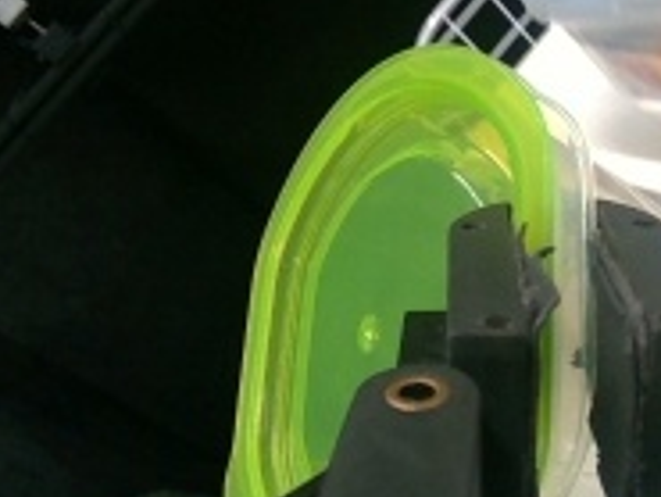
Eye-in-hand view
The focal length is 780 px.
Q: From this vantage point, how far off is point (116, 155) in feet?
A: 4.0 feet
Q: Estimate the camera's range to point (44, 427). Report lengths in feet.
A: 4.1 feet
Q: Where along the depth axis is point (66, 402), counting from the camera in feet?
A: 4.1 feet
